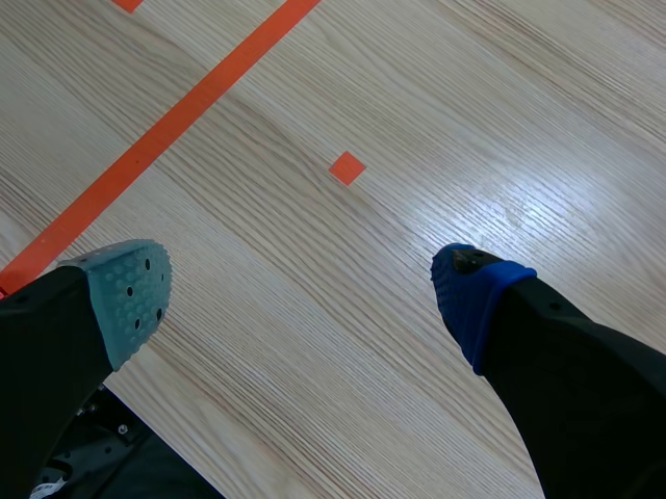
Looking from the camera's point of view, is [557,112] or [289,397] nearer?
[289,397]

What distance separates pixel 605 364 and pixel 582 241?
0.844 feet

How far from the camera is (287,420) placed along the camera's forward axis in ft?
0.825

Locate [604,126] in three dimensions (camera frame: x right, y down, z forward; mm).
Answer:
(205, -93, 310)

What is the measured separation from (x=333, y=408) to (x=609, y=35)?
1.194 ft

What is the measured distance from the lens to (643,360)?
0.063 metres

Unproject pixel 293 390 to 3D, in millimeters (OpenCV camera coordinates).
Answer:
(-28, 90, 256)

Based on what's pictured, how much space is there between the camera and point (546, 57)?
1.059 ft

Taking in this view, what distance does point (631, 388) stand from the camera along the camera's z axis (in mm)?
62

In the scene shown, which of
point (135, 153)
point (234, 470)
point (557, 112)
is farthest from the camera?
point (557, 112)

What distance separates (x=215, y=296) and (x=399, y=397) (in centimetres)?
13.5

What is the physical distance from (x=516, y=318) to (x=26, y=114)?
0.353m

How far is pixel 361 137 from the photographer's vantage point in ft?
0.981

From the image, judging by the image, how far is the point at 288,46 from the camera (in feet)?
1.033

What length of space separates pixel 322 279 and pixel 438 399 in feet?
0.353

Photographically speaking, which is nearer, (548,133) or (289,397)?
(289,397)

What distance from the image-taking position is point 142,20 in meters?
0.315

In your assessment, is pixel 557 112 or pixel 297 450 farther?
pixel 557 112

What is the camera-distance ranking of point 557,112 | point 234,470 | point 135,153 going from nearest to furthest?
1. point 234,470
2. point 135,153
3. point 557,112

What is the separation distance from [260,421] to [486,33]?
0.335m

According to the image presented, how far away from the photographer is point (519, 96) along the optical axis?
1.028ft

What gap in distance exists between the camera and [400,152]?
0.298 meters

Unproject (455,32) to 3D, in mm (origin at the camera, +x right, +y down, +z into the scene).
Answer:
(93, -173, 324)
